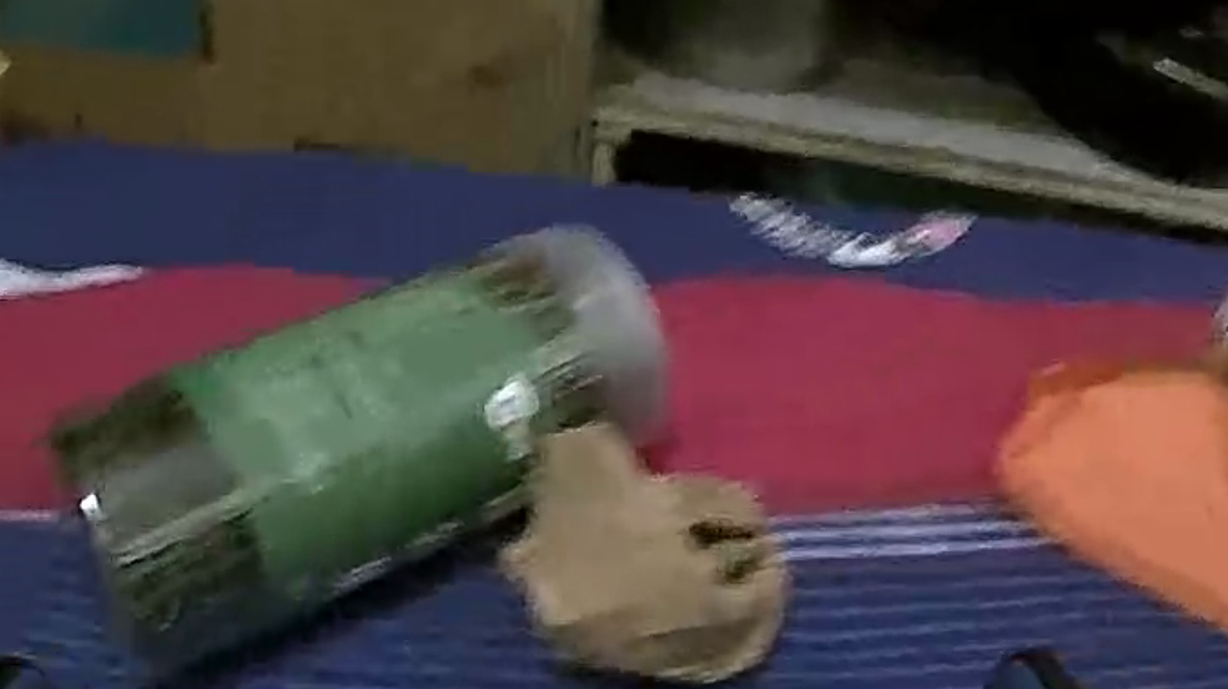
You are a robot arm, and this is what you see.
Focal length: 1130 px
- the green-labelled jar physical width (mm): 53
- range to the green-labelled jar (mm): 203
